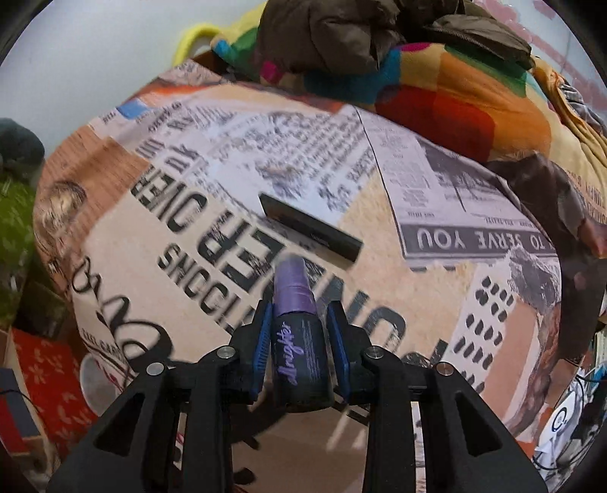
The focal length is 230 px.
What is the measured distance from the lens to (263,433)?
10.9 cm

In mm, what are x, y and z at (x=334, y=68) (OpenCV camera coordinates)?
(47, -223, 220)

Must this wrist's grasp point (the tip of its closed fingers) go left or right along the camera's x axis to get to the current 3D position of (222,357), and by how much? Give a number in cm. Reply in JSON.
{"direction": "left", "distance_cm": 2.7}

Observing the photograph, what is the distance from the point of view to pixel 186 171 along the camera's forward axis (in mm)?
207

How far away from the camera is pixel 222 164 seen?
0.204 meters

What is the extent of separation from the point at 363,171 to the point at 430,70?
0.210 meters

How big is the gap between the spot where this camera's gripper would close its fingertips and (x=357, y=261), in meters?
0.053

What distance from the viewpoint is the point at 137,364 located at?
131 mm

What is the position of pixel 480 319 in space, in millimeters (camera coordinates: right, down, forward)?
(131, 49, 122)

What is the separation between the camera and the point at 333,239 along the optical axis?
145 mm

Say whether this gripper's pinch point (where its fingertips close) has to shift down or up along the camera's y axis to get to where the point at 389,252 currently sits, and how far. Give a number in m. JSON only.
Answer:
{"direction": "up", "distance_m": 0.035}

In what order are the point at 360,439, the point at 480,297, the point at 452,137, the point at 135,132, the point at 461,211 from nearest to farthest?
the point at 360,439 < the point at 480,297 < the point at 461,211 < the point at 452,137 < the point at 135,132

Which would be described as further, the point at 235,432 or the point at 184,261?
the point at 184,261

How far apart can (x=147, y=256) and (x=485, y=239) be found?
284 millimetres

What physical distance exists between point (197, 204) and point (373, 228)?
0.144m

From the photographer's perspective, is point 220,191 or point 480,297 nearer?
point 480,297

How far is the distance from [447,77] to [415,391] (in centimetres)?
34.4

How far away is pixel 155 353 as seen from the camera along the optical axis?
0.134 meters

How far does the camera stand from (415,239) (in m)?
0.153

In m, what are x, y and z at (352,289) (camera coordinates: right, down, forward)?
(0.035, 0.025, 0.143)

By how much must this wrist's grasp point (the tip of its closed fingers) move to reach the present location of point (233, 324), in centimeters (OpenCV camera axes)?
(-4.1, 1.0, 1.1)

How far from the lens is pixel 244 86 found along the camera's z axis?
28.8cm

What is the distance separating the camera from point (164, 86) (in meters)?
0.400

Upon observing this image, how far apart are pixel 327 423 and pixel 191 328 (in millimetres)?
107

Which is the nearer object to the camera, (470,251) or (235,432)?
(235,432)

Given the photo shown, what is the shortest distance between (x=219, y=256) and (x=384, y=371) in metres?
0.133

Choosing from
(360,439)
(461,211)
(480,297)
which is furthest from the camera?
(461,211)
